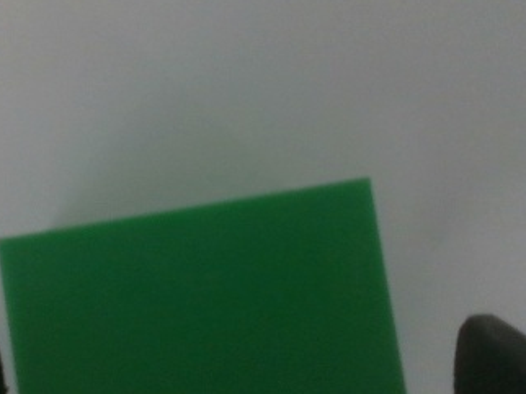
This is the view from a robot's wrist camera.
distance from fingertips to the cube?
0.7 in
